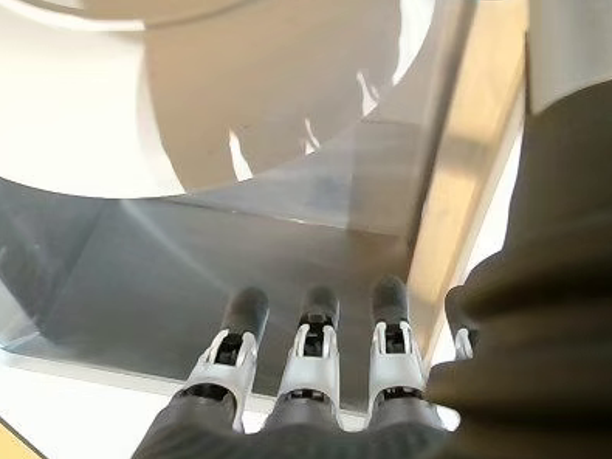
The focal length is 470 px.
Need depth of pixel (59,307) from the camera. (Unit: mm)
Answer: 478
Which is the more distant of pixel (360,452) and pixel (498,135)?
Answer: pixel (498,135)
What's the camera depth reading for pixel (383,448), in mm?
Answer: 68
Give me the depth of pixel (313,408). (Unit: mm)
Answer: 81
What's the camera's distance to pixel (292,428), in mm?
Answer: 74
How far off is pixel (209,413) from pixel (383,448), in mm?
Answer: 29
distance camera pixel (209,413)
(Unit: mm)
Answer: 81
